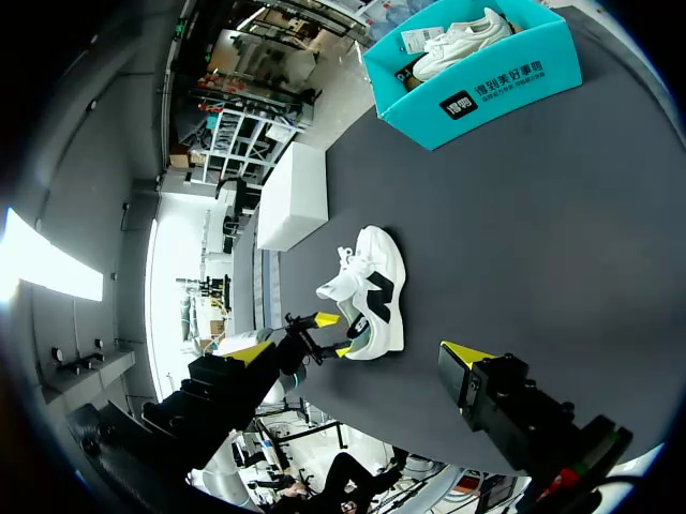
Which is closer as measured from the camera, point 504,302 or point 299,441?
point 504,302

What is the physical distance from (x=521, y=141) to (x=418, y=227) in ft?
0.907

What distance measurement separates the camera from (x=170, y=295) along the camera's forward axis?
3.259m

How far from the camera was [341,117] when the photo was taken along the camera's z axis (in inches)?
89.68

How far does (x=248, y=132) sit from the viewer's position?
3.504 meters

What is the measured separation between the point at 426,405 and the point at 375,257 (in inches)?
13.37

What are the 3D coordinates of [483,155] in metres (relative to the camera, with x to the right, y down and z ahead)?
(0.231, -0.199, 0.335)

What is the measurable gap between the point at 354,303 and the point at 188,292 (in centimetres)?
163.5

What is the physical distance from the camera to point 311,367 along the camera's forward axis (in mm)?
779

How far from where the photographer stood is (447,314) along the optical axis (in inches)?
15.25

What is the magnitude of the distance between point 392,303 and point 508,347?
0.805 ft

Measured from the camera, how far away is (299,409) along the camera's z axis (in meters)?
1.770

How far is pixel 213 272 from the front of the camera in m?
3.598

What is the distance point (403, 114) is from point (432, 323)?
0.392 meters

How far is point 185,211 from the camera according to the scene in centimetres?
369.6

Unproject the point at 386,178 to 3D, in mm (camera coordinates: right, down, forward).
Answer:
(68, -213, 533)

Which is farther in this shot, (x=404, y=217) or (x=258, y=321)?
(x=258, y=321)

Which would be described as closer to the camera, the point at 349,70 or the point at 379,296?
the point at 379,296

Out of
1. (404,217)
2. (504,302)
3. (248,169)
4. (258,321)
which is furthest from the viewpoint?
(248,169)

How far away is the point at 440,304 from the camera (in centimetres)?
40.2

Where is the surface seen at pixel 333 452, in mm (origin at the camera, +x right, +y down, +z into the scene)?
(-297, 2237, 1957)

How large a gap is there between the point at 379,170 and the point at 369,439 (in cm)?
210.4

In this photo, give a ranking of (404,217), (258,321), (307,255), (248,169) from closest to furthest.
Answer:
(404,217) < (307,255) < (258,321) < (248,169)
